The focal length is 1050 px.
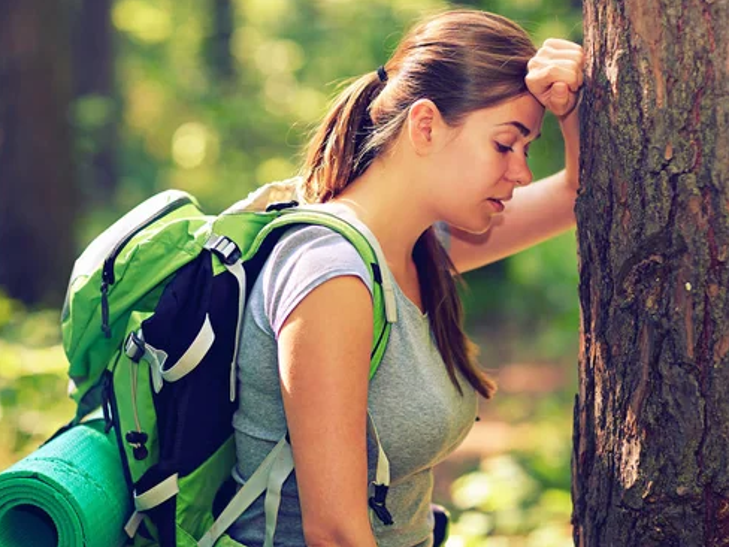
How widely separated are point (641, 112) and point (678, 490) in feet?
2.53

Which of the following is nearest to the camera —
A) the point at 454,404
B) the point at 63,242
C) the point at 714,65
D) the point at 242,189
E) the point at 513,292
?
the point at 714,65

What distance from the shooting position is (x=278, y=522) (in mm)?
2381

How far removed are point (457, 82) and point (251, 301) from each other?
27.5 inches

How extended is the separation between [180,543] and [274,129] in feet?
48.8

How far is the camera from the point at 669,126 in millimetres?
2080

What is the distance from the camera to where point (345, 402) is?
2139 millimetres

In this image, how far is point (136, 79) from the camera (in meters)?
19.8

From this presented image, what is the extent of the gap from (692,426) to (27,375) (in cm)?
476

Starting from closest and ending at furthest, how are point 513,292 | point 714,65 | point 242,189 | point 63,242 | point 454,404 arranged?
point 714,65 < point 454,404 < point 63,242 < point 513,292 < point 242,189

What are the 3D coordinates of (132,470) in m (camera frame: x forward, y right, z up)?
(2.35, -0.52, -0.44)

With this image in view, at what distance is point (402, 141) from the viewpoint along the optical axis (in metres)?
2.50

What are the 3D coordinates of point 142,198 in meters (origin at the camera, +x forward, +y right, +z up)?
(15.98, -3.41, 1.16)

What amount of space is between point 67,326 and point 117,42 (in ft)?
55.8

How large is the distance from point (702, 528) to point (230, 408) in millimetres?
1049

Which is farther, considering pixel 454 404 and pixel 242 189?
pixel 242 189

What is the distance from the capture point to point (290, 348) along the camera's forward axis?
2.16 m

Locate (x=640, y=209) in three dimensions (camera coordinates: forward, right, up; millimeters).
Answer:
(2132, 558, 129)

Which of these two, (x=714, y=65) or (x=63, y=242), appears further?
(x=63, y=242)

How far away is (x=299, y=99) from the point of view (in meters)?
19.0

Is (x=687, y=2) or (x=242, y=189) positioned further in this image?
(x=242, y=189)

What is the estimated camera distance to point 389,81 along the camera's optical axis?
258cm

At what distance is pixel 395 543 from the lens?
8.23ft
